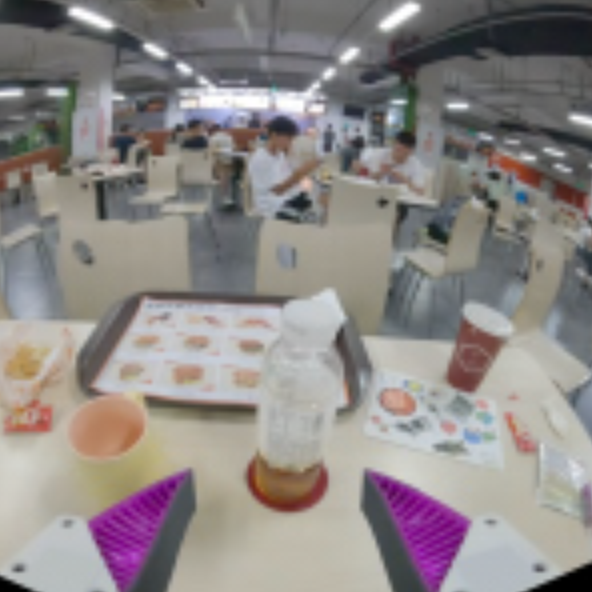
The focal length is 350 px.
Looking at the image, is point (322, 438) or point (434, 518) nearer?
point (434, 518)

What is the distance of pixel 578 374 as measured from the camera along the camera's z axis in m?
1.165

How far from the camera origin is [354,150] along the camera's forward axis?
14.106 ft

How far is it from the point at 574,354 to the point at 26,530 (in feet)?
11.699

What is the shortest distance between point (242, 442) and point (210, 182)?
367.3 cm

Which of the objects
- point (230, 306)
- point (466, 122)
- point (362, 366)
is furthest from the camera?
point (466, 122)

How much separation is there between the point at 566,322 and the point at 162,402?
13.372 feet

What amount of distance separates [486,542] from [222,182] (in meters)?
4.902

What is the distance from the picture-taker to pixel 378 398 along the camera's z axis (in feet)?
1.564

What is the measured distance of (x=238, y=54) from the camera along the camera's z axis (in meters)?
6.004

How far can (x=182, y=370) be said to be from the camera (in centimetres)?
47.6

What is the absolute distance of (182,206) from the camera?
294.3 centimetres

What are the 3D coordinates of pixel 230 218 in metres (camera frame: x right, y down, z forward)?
(-0.866, -1.064, 4.563)

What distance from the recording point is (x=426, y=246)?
259.0cm

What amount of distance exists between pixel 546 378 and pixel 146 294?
83.4cm

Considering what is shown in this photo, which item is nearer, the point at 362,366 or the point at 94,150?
the point at 362,366

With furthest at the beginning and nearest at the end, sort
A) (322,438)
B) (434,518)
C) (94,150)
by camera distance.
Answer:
(94,150), (322,438), (434,518)

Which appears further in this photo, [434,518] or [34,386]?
[34,386]

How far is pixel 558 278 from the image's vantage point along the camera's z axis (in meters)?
1.340

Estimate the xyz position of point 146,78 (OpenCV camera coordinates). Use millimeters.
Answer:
(-3241, -5118, 6190)

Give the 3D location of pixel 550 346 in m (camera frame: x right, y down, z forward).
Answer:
(1.247, 0.189, 1.359)

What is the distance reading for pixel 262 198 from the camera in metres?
2.576

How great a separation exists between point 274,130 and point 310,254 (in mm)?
1856
